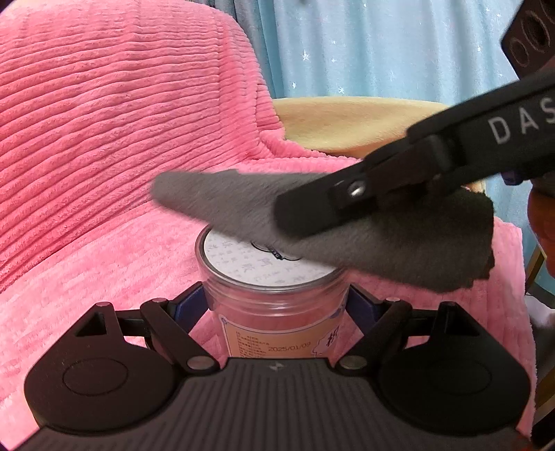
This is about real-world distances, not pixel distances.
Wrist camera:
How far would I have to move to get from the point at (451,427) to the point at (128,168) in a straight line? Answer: Approximately 45.3 cm.
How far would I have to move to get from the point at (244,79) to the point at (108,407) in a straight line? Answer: Approximately 62.4 cm.
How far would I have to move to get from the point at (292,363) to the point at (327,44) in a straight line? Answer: Approximately 68.3 cm.
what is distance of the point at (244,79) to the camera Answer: Approximately 53.4 cm.
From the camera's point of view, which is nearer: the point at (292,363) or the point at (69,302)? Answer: The point at (292,363).
